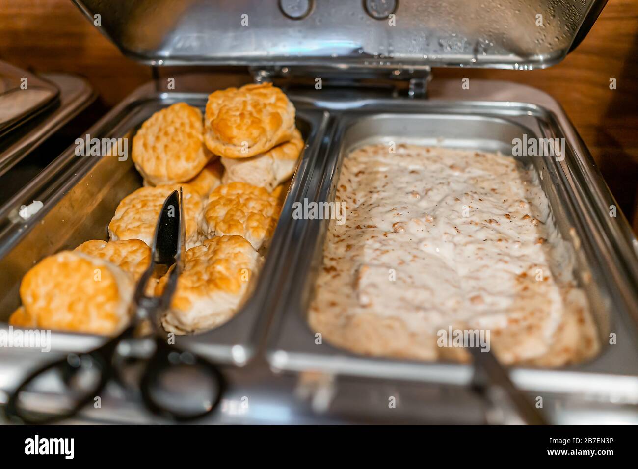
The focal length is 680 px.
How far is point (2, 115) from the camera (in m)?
0.676
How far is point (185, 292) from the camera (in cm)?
51.5
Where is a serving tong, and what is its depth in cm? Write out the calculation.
Pixel: (113, 349)
Edge pixels: (50, 422), (182, 197)
Span in the image = sqrt((182 - 50)^2 + (422 - 197)^2) = 261 px
Real span: about 17.1 cm
Distance = focal length * real span / span in the image = 680 * 17.1 / 261 = 44.6 cm
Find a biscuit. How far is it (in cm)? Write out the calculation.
Pixel: (74, 295)
Edge pixels: (19, 295), (132, 294)
Span in the image = sqrt((132 - 19)^2 + (295 - 294)^2) = 113 px
Real span: about 8.2 cm
Distance = focal length * real span / span in the image = 680 * 8.2 / 113 = 49.3 cm
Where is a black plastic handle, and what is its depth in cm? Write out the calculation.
Pixel: (175, 362)
Edge pixels: (146, 367), (221, 398)
Span in the image = sqrt((221 - 146)^2 + (398 - 367)^2) = 81 px
Real span: about 5.3 cm
Distance = focal length * real span / span in the image = 680 * 5.3 / 81 = 44.5 cm
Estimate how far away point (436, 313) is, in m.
0.510
